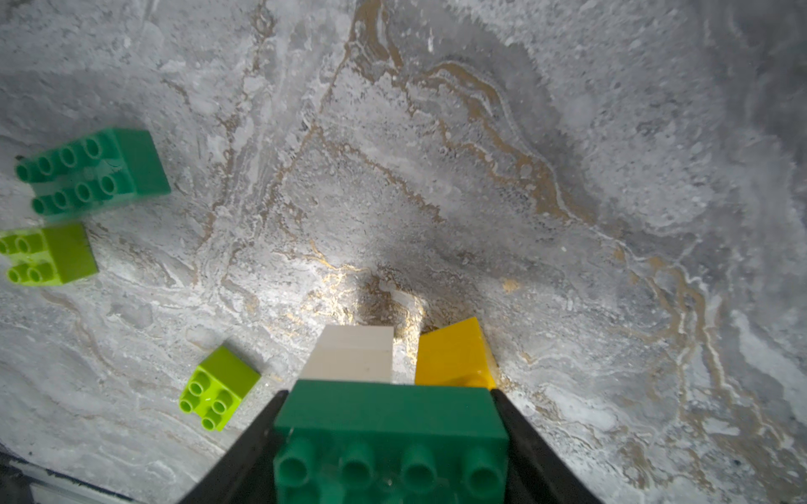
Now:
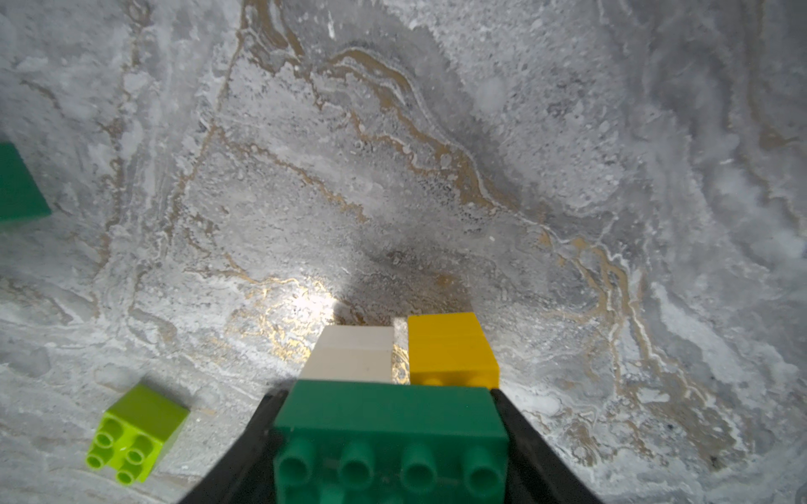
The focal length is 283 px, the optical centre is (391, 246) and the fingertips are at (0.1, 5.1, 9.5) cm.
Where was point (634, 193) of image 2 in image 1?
[722, 217]
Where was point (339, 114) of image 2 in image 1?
[428, 121]
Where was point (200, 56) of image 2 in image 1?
[310, 64]
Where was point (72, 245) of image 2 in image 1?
[184, 220]
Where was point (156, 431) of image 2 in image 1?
[236, 388]
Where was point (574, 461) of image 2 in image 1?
[624, 481]
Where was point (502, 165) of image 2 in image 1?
[583, 179]
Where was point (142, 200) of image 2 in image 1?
[245, 187]
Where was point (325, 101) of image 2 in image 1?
[416, 108]
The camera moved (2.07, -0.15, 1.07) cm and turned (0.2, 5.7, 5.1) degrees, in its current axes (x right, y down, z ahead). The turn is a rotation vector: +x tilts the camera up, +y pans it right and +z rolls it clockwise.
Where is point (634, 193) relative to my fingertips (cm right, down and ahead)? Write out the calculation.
Match in image 1: (722, 217)
Lens distortion: small
Without the rotation = (722, 217) rotated by (-0.2, -5.7, -5.1) degrees = (659, 196)
Disparity in x = 659 - 634 = 25 px
Pixels from centre = 659 - 391 = 268 px
Depth = (focal length * move right - pixels from centre * move ahead) / disparity = (283 * 2.07 - 268 * 1.07) / 25 = (585.81 - 286.76) / 25 = 299.05 / 25 = 12.0 cm
Right of the camera ≈ 10.4 cm
Down from the camera ≈ -2.1 cm
From the fingertips = (right, down, depth) - fingertips = (10.4, -2.1, 12.0) - (0.1, 5.1, 9.5) = (10.3, -7.2, 2.5) cm
Is that point where the fingertips would close? no
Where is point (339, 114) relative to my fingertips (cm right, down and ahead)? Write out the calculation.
Match in image 1: (428, 121)
Lens distortion: small
Without the rotation = (428, 121) rotated by (-0.2, -5.7, -5.1) degrees = (389, 121)
Disparity in x = 389 - 339 = 50 px
Pixels from centre = 389 - 391 = -2 px
Depth = (focal length * move right - pixels from centre * move ahead) / disparity = (283 * 2.07 - (-2) * 1.07) / 50 = (585.81 - (-2.14)) / 50 = 587.95 / 50 = 11.8 cm
Right of the camera ≈ -2.2 cm
Down from the camera ≈ -5.1 cm
From the fingertips = (right, down, depth) - fingertips = (-2.2, -5.1, 11.8) - (0.1, 5.1, 9.5) = (-2.3, -10.2, 2.3) cm
Is that point where the fingertips would close? no
